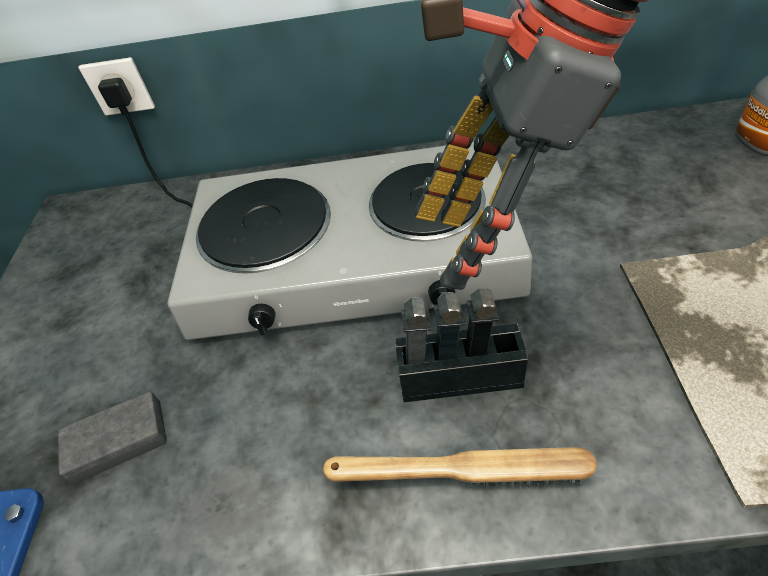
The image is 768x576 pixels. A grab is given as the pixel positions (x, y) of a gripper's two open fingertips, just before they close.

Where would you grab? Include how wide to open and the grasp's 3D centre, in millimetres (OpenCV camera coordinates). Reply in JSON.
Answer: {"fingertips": [[441, 453], [487, 506]], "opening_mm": 70, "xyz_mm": [81, 195, 543]}

